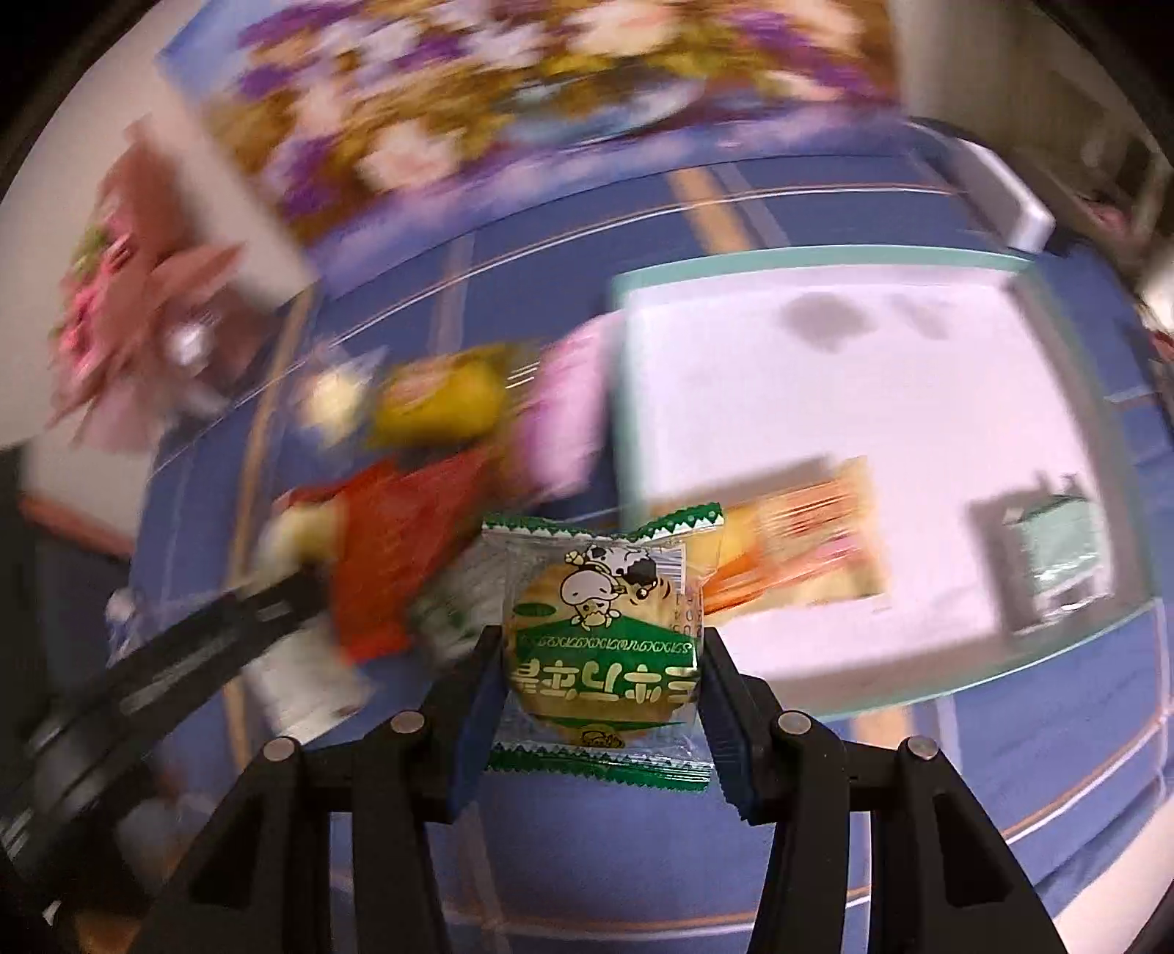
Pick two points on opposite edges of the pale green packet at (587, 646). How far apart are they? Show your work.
Real size: about 4.7 cm
Endpoints: (503, 646), (701, 646)
Apparent size = 701 - 503 = 198 px
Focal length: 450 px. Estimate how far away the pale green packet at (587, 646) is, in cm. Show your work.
Distance = focal length * real size / apparent size = 450 * 4.7 / 198 = 10.7 cm
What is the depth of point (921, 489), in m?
0.175
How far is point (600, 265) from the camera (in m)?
0.277
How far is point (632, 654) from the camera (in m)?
0.100
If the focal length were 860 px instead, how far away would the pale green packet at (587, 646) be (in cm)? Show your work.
Distance = focal length * real size / apparent size = 860 * 4.7 / 198 = 20.4 cm
